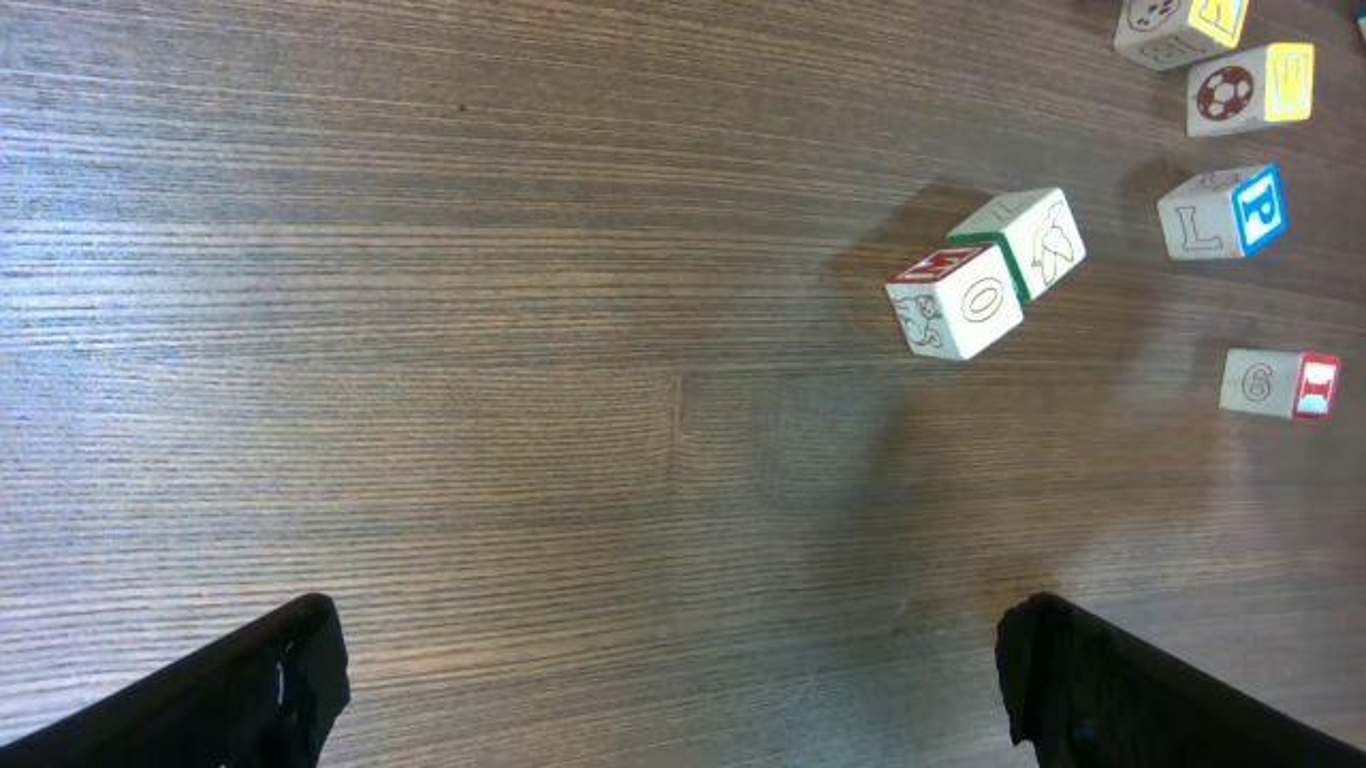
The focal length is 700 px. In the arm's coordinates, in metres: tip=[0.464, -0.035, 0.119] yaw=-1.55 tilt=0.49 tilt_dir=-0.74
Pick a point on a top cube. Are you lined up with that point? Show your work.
Top cube: at (1174, 33)
Spot straight below the gripper: (536, 449)
Offset right in the image ≈ 0.239 m
Offset up in the image ≈ 0.151 m
Image right, in the arm's axes = (cos(yaw), sin(yaw)) = (cos(-1.55), sin(-1.55)) = (0.021, -1.000)
Image up, in the arm's axes = (-sin(yaw), cos(yaw)) = (1.000, 0.021)
Move = offset right × image right + offset up × image up = 0.239 × (0.021, -1.000) + 0.151 × (1.000, 0.021) = (0.156, -0.236) m
Target = tip + move = (0.464, -0.035) + (0.156, -0.236) = (0.620, -0.271) m
Distance to move = √(0.156² + (-0.236)²) = 0.283 m
Lined up (within 0.02 m)? 0.283 ≥ 0.02, so no
